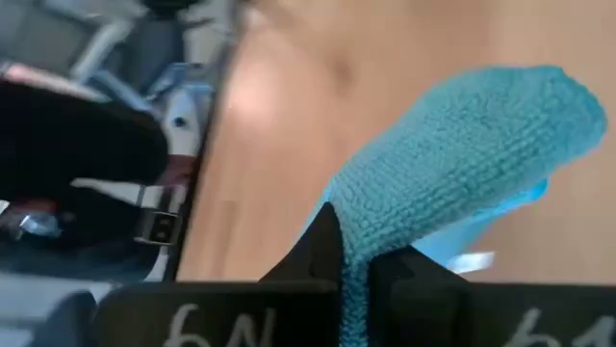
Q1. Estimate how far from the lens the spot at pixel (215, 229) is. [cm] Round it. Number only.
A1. 43

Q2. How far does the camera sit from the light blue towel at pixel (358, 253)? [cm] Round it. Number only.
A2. 8

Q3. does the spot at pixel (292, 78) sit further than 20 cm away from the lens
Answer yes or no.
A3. yes

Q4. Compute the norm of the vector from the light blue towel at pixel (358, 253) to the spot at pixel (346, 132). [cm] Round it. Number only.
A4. 29

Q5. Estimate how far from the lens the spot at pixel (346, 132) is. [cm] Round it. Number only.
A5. 36

